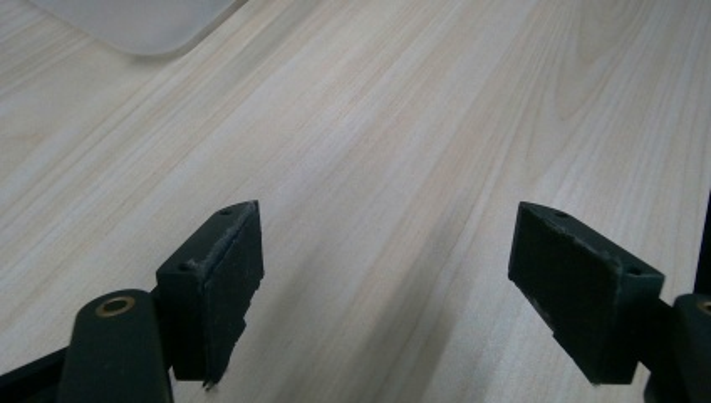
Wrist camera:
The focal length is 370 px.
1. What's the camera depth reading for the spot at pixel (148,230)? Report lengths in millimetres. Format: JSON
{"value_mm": 130}
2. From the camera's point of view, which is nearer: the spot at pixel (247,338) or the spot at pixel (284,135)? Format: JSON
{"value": "spot at pixel (247,338)"}
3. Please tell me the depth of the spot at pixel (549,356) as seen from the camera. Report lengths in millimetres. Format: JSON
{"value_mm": 124}
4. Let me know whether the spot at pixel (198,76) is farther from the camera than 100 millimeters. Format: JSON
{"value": true}
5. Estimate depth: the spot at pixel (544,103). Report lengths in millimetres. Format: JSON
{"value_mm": 171}
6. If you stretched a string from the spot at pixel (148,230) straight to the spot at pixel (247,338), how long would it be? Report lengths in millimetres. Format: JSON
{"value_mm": 53}
